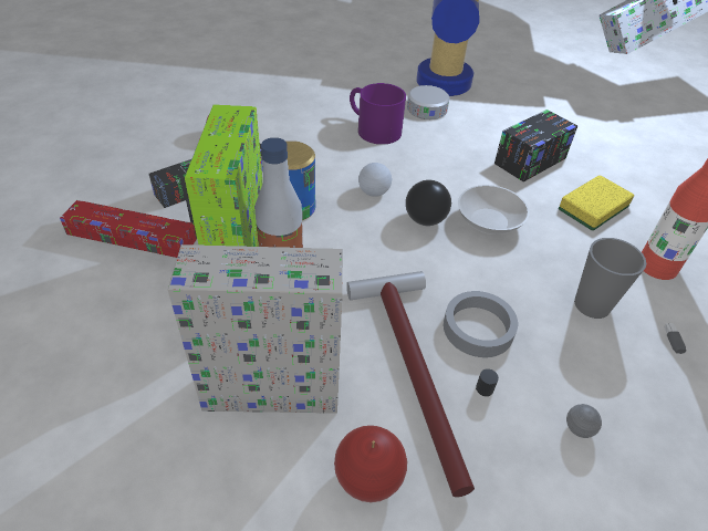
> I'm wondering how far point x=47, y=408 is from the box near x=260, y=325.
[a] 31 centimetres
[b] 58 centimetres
[a] 31 centimetres
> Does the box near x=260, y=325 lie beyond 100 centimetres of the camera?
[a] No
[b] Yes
[a] No
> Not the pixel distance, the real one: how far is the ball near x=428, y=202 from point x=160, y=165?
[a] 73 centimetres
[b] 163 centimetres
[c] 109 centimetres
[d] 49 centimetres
[d] 49 centimetres
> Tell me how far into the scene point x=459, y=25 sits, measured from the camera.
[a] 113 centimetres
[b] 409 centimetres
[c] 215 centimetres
[a] 113 centimetres
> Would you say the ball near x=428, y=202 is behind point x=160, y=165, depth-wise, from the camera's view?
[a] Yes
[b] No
[b] No
